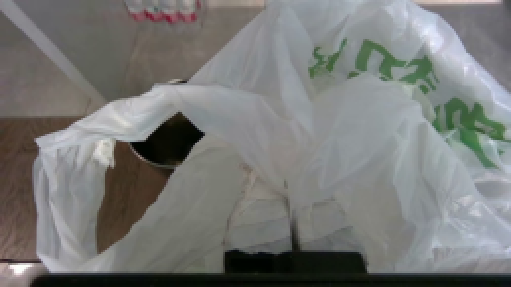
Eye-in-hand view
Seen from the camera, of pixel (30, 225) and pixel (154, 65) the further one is pixel (154, 65).
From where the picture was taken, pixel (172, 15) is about 937 millimeters away.
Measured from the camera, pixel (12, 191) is 739 millimeters away.
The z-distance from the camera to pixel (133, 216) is 700 millimeters.
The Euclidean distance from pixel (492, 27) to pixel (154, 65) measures 1344 millimeters.
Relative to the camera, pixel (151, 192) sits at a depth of 731 millimeters.
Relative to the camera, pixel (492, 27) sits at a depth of 1027 millimeters.
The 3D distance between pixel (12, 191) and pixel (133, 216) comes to 379 millimeters.
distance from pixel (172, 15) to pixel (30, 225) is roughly 799 millimeters
